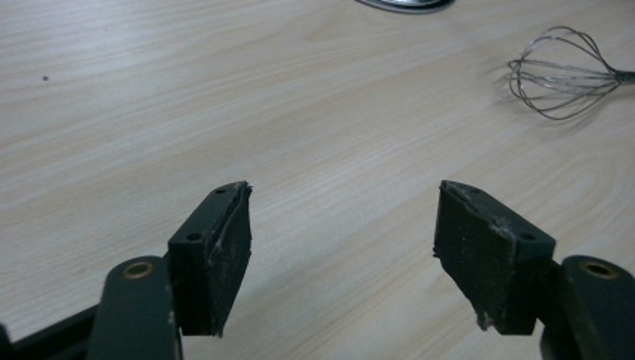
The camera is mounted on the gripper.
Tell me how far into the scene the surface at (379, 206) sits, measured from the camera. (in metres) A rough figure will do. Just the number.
0.17
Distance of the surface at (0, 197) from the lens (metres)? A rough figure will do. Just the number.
0.13
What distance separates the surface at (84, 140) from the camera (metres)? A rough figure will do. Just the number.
0.16
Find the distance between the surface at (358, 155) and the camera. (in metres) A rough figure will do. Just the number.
0.18
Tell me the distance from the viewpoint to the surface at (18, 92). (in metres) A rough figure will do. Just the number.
0.16
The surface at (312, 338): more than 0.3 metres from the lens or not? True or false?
false
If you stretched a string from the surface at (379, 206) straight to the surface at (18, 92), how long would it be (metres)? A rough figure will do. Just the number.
0.19
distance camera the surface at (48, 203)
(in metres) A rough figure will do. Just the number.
0.14
